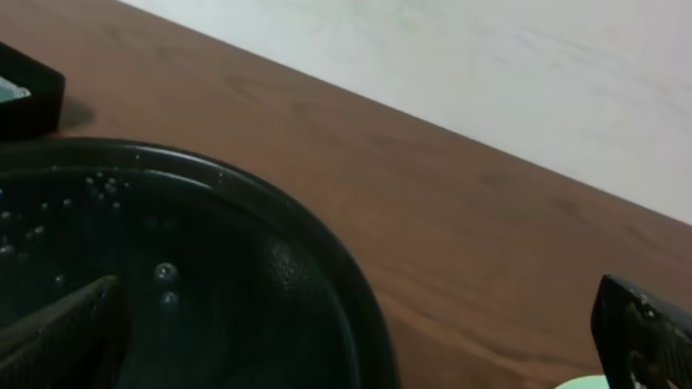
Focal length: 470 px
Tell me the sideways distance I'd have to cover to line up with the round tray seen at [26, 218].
Just about 0.22 metres left.
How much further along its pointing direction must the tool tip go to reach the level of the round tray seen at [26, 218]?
0.19 metres or so.
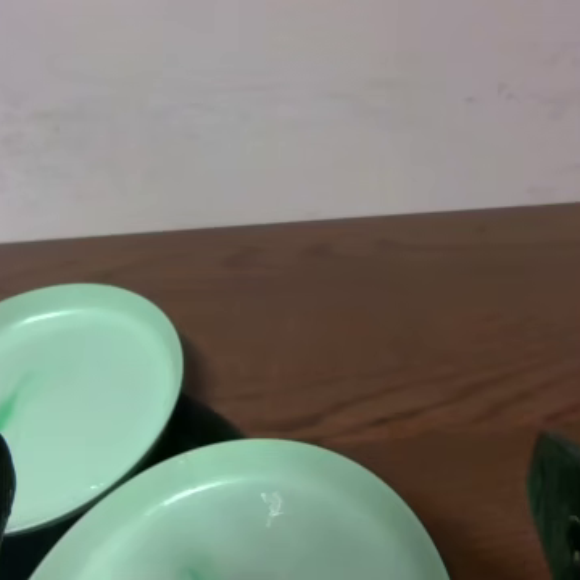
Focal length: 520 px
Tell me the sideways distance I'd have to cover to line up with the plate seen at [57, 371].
Just about 0.14 metres left.
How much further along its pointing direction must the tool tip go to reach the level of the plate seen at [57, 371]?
0.23 metres or so.
